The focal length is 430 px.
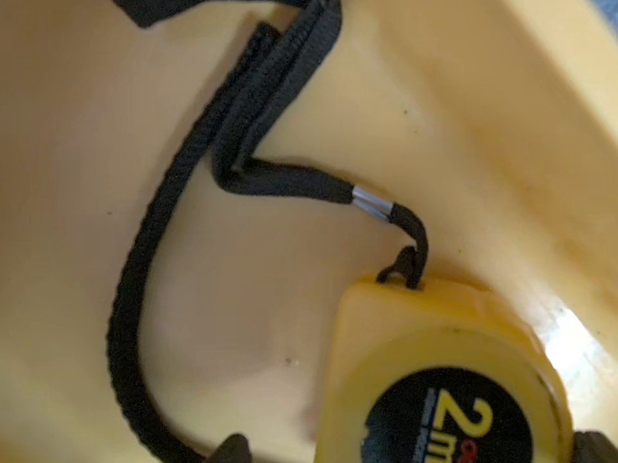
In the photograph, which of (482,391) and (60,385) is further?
(60,385)

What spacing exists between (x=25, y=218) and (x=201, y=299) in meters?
0.047

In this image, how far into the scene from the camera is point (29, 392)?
140 millimetres

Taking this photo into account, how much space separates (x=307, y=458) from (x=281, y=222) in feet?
0.205

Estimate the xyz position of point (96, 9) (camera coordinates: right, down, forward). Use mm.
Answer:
(-46, -48, 110)

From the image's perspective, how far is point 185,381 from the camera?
0.127 meters

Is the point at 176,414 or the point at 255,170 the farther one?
the point at 176,414

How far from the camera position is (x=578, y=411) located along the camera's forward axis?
0.105 metres

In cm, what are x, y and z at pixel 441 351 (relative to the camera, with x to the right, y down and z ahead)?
(2.7, 2.2, 8.4)

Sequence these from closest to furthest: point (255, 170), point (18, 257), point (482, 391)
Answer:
point (482, 391) → point (255, 170) → point (18, 257)

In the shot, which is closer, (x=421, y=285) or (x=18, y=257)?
(x=421, y=285)

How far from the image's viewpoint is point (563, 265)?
0.317 feet

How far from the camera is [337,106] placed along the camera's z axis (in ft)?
0.336

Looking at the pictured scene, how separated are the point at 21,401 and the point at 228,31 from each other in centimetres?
11.0

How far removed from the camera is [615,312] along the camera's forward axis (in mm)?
92

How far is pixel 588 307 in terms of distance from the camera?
0.319 feet

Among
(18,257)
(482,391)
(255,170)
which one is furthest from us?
(18,257)

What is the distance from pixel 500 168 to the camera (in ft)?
0.308

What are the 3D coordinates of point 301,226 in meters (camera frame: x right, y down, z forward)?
(-0.001, -0.001, 0.110)

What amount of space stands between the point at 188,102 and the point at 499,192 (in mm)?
77

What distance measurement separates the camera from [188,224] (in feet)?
0.384

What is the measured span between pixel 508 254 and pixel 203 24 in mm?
89

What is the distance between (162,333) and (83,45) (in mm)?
68
